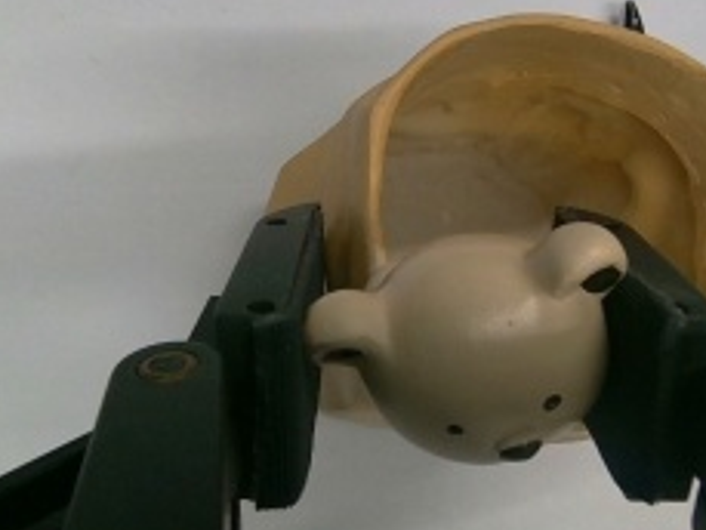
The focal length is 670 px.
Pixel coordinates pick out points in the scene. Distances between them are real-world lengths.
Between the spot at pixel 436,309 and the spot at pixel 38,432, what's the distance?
About 114 millimetres

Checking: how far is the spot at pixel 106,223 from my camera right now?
About 164 millimetres

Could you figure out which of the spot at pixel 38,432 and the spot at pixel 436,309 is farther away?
The spot at pixel 38,432

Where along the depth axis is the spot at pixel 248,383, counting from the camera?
About 79 millimetres

